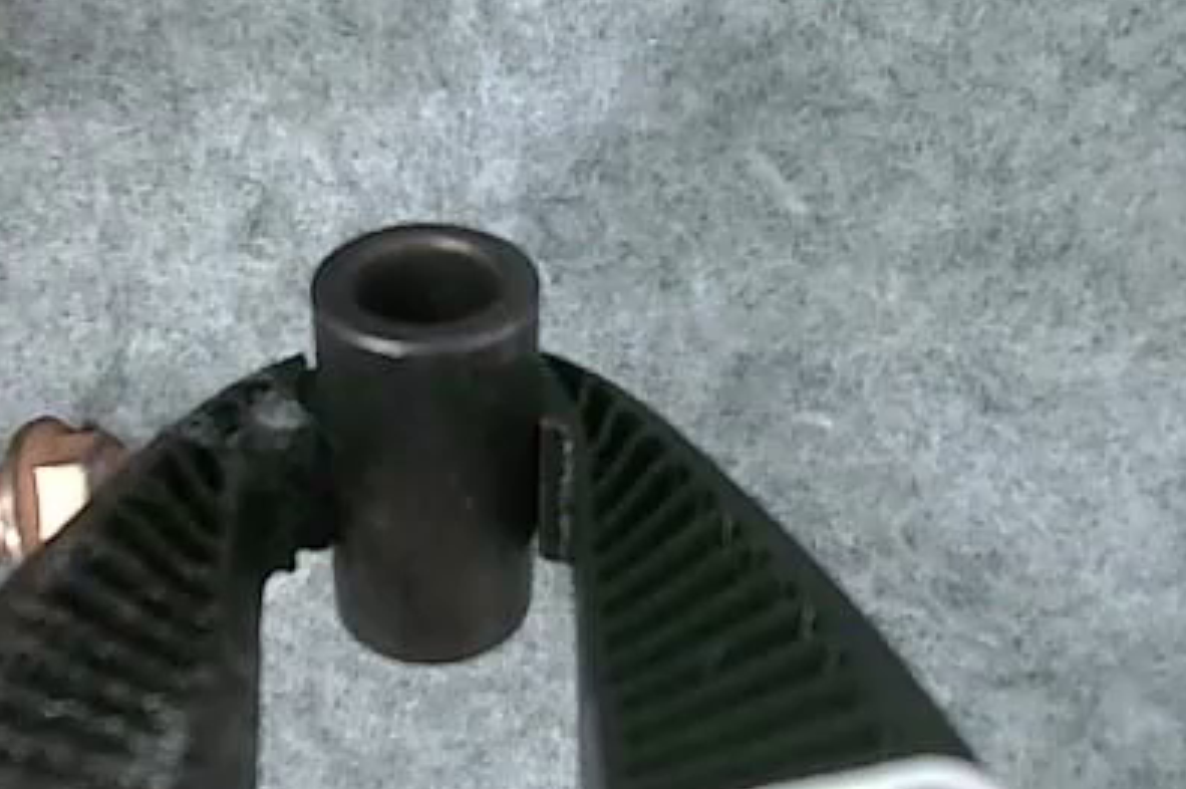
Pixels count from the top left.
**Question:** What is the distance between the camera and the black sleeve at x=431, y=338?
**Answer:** Approx. 4 inches.

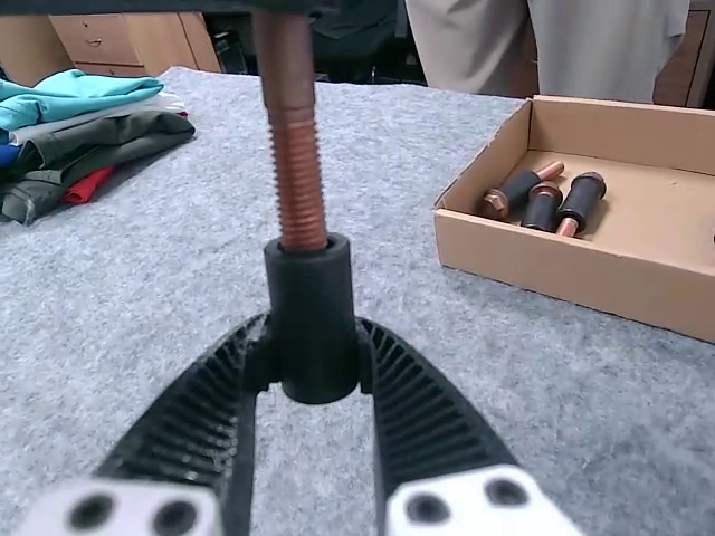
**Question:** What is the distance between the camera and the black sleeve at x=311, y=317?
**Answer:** Approx. 5 inches.

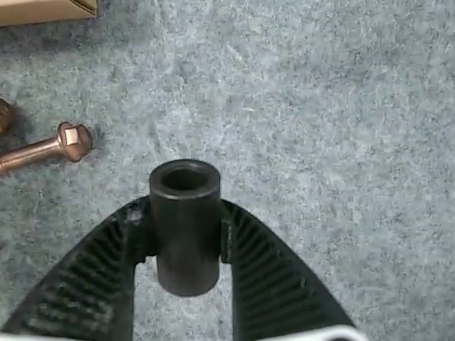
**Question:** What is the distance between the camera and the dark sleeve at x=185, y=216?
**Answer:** Approx. 5 inches.

